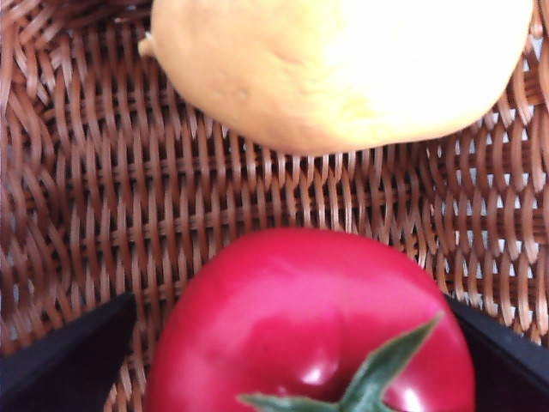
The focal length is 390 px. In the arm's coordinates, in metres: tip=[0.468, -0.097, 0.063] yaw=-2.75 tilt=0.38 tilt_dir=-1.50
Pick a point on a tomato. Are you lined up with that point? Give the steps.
Tomato: at (309, 327)
Where the gripper would land: (283, 300)
Error right in the image ≈ -0.001 m
Error up in the image ≈ 0.006 m (measured parallel to the ground, though from here the point appears below the landing spot)
Image right, in the arm's axes = (cos(yaw), sin(yaw)) = (cos(-2.75), sin(-2.75)) = (-0.924, -0.382)
Image up, in the arm's axes = (-sin(yaw), cos(yaw)) = (0.382, -0.924)
Move = error right × image right + error up × image up = -0.001 × (-0.924, -0.382) + 0.006 × (0.382, -0.924) = (0.003, -0.005) m
Target = tip + move = (0.468, -0.097) + (0.003, -0.005) = (0.471, -0.102) m
Distance to move = √(0.003² + (-0.005)²) = 0.006 m
Lined up (within 0.02 m)? 0.006 < 0.02, so yes
